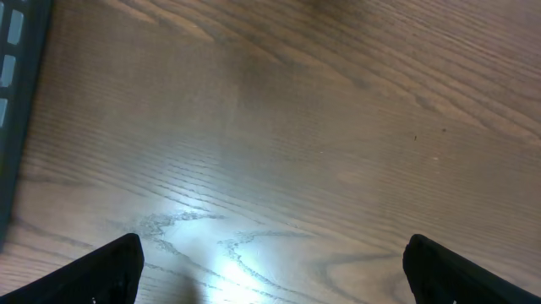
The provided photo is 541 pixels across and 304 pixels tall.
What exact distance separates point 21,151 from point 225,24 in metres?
0.248

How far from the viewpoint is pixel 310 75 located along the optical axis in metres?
0.309

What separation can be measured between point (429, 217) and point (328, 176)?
14.6cm

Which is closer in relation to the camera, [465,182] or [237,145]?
[237,145]

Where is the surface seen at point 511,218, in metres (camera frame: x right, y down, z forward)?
(0.317, 0.087, 0.361)

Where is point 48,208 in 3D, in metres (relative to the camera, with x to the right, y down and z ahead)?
(-0.239, 0.059, 0.289)

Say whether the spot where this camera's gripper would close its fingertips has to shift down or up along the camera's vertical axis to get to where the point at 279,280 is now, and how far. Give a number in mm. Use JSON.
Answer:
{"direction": "down", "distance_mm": 121}

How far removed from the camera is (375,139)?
326 mm

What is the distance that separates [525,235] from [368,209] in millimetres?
230

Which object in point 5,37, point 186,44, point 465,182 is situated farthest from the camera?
point 465,182

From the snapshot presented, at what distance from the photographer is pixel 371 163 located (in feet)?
1.077

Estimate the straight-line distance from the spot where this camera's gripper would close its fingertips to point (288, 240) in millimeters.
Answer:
242

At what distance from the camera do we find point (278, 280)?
33.0 cm

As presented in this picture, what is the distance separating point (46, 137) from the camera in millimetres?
281

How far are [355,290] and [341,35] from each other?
31.0 cm

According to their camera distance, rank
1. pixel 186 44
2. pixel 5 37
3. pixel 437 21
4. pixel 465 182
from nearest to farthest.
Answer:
pixel 5 37 < pixel 186 44 < pixel 437 21 < pixel 465 182

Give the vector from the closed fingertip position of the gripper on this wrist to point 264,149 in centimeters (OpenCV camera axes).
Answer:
(-0.9, -3.7, 21.6)

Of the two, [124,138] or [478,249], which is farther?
[478,249]

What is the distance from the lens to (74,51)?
0.906ft

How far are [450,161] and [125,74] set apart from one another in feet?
1.283

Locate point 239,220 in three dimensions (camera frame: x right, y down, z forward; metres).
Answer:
(-0.038, 0.078, 0.316)

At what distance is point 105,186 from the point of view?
11.56 inches

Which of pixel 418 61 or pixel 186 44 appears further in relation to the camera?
pixel 418 61

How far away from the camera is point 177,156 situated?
0.300 meters

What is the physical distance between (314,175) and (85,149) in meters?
0.250

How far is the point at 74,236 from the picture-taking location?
29.5 centimetres

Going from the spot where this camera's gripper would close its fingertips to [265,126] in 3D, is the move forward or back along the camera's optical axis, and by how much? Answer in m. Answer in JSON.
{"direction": "forward", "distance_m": 0.213}
